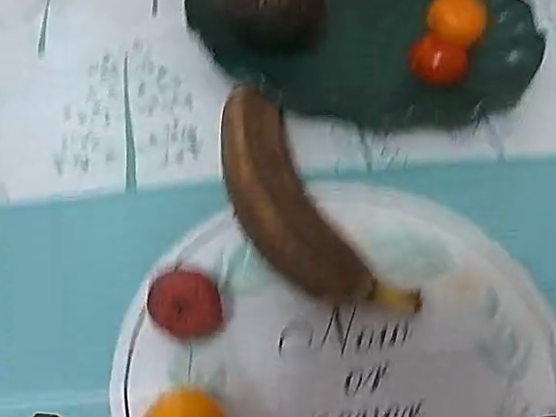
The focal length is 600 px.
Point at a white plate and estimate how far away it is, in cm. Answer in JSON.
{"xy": [487, 372], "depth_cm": 25.2}
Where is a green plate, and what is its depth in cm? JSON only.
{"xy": [372, 82], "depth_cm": 34.6}
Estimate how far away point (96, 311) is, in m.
0.260
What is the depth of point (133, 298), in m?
0.265
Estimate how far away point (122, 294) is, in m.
0.266
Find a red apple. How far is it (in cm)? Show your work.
Position in the image: (185, 301)
Edge pixels: (146, 312), (221, 295)
Apparent size = sqrt((221 - 146)^2 + (312 - 295)^2) = 77 px
Physical size: about 3.1 cm
Depth = focal length * physical size / apparent size = 600 * 3.1 / 77 = 24.2 cm
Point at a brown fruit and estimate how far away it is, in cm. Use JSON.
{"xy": [275, 0], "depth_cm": 31.8}
